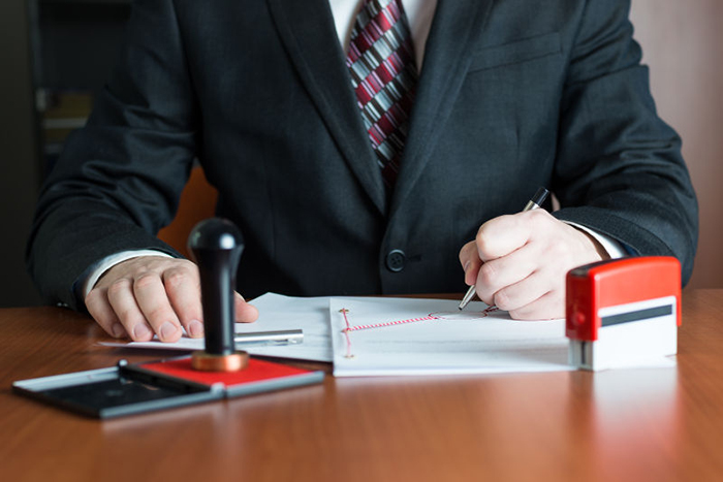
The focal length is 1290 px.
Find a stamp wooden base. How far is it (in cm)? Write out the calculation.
Position in the image: (219, 361)
Opposite edges: (191, 361), (248, 361)
Size in pixels = 248 - 191 = 57 px
True size: about 3.7 cm
Distance from the camera = focal length * true size / size in pixels = 1290 * 3.7 / 57 = 83.7 cm
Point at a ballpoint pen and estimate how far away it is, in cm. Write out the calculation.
Position in the image: (528, 206)
Opposite edges: (460, 309), (544, 188)
Size in pixels = sqrt((544 - 460)^2 + (309 - 188)^2) = 147 px
True size: about 12.4 cm
Distance from the camera = focal length * true size / size in pixels = 1290 * 12.4 / 147 = 108.8 cm
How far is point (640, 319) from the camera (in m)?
0.892
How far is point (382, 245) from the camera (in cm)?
133.2
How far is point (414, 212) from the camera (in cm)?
135.9
